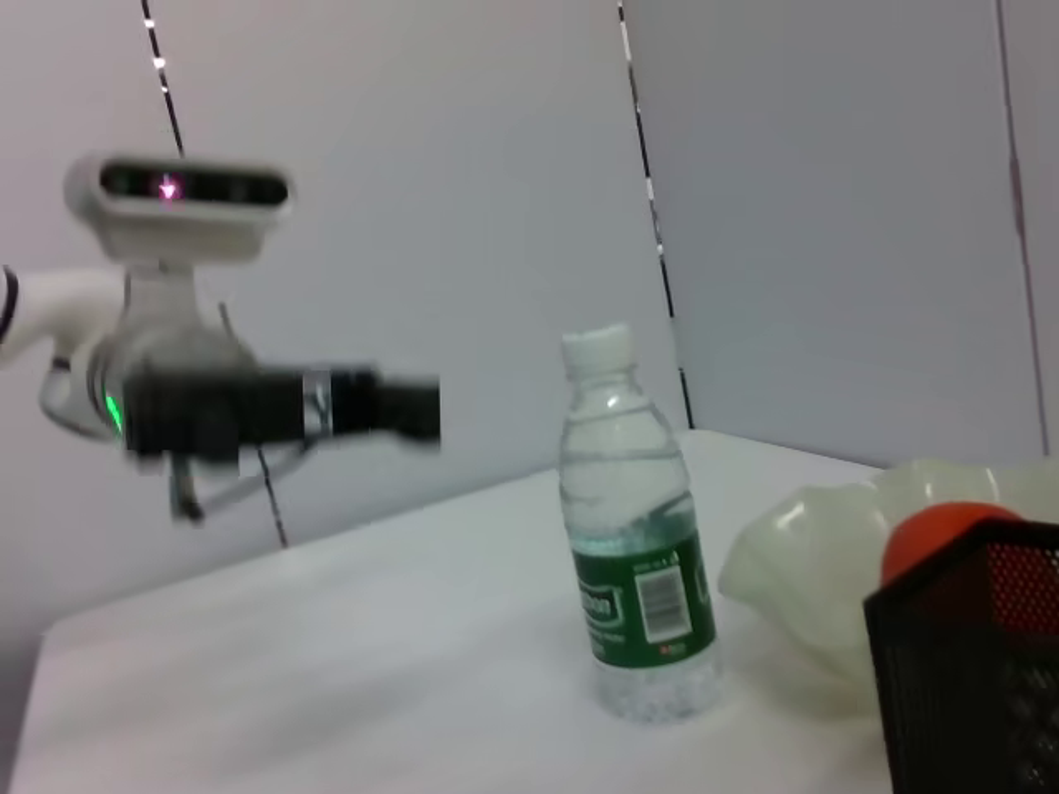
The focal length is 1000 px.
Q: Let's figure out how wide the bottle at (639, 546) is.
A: 5.7 cm
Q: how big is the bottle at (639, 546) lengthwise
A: 17.9 cm
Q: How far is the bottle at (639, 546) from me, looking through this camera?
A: 43.7 cm
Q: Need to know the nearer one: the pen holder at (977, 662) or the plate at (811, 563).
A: the pen holder
